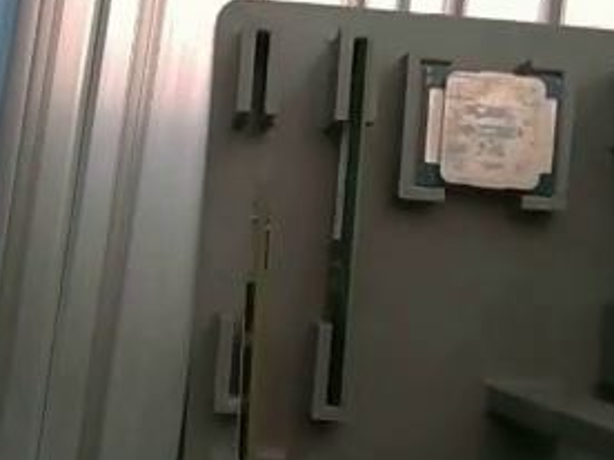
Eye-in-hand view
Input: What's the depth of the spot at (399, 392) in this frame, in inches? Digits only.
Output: 13.6
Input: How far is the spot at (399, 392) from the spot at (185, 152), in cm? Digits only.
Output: 12.6
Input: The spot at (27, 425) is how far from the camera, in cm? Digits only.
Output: 33.0
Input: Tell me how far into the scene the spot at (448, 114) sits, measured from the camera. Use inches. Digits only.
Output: 13.5
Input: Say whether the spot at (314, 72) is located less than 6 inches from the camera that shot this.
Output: No.
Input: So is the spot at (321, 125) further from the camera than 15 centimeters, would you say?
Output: Yes.
